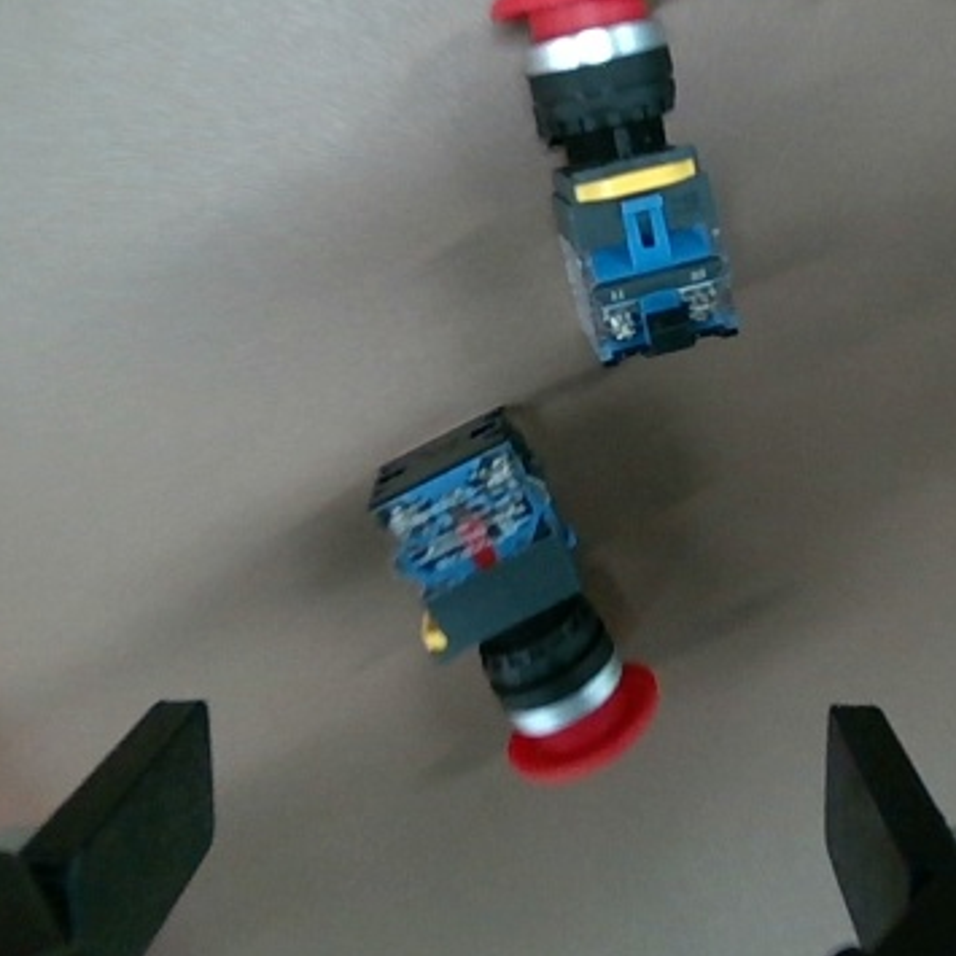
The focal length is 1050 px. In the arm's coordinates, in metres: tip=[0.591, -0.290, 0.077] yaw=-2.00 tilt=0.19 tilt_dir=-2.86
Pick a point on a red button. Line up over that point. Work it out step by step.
Red button: at (529, 604)
Where the gripper would land: (503, 561)
Offset right in the image ≈ 0.005 m
Offset up in the image ≈ -0.011 m
Image right, in the arm's axes = (cos(yaw), sin(yaw)) = (cos(-2.00), sin(-2.00)) = (-0.416, -0.909)
Image up, in the arm's axes = (-sin(yaw), cos(yaw)) = (0.909, -0.416)
Move = offset right * image right + offset up * image up = 0.005 * (-0.416, -0.909) + (-0.011) * (0.909, -0.416) = (-0.012, 0.000) m
Target = tip + move = (0.591, -0.290) + (-0.012, 0.000) = (0.579, -0.290) m
Length of the move = sqrt((-0.012)^2 + 0.000^2) = 0.012 m
Already lined up (within 0.02 m)? 0.012 < 0.02, so yes
